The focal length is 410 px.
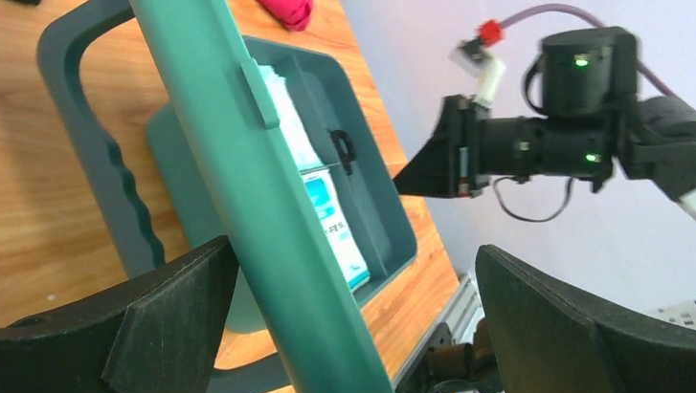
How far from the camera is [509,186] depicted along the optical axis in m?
0.794

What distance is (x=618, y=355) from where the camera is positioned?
2.58 inches

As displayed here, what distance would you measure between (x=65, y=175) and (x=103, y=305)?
25.9 cm

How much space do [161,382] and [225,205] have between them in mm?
52

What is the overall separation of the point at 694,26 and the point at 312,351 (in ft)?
2.628

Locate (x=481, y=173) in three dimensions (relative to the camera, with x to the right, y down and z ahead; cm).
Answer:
(13.0, -2.2, 39.9)

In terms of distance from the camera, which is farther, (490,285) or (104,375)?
(490,285)

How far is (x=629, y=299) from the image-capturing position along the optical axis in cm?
72.7

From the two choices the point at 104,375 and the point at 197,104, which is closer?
the point at 104,375

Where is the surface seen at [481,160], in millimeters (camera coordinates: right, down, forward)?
(127, -35, 391)

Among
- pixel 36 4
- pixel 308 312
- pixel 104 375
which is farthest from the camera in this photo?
pixel 36 4

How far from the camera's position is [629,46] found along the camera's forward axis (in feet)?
1.019

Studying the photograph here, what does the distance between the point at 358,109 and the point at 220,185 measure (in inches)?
11.96

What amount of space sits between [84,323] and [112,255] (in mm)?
261

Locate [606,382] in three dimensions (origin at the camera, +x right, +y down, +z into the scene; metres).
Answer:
(0.044, 0.032, 0.069)

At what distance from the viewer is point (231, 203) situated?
0.126m

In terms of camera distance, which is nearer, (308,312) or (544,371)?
(544,371)

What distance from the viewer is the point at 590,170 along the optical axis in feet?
1.155

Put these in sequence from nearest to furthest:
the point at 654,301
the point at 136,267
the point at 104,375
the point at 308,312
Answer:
1. the point at 104,375
2. the point at 308,312
3. the point at 136,267
4. the point at 654,301

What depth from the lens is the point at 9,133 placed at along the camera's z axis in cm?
27.3

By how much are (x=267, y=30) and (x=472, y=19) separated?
16.32 inches

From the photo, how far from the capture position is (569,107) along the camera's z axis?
0.337m

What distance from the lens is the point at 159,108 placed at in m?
0.377
